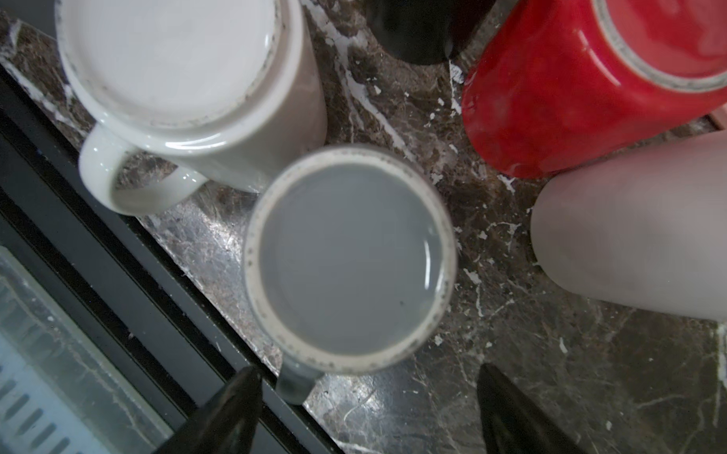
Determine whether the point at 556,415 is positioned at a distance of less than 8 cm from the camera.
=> No
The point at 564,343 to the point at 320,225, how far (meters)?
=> 0.188 m
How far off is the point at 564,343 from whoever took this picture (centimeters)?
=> 17.0 cm
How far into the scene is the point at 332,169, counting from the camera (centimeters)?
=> 6.9 cm
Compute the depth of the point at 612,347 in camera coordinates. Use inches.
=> 6.7 in
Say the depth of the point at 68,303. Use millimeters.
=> 159 mm
